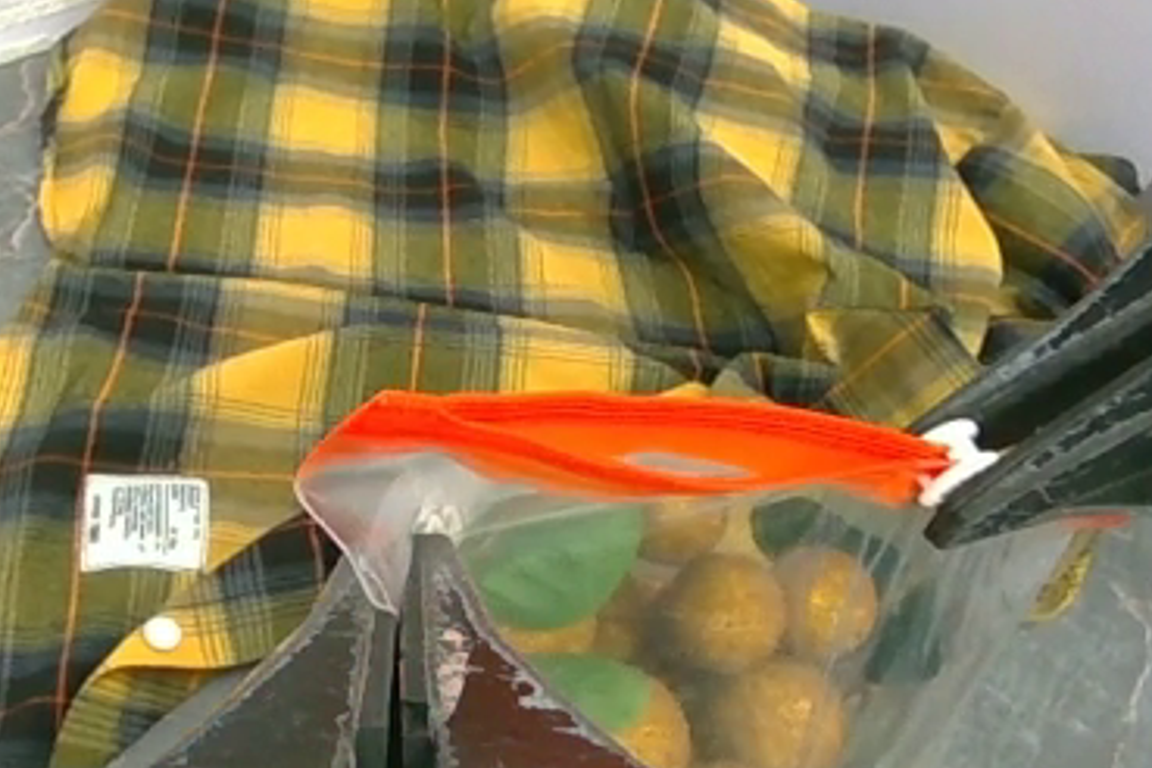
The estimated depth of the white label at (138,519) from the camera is 46.6 centimeters.
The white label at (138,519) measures 4.7 centimeters across.
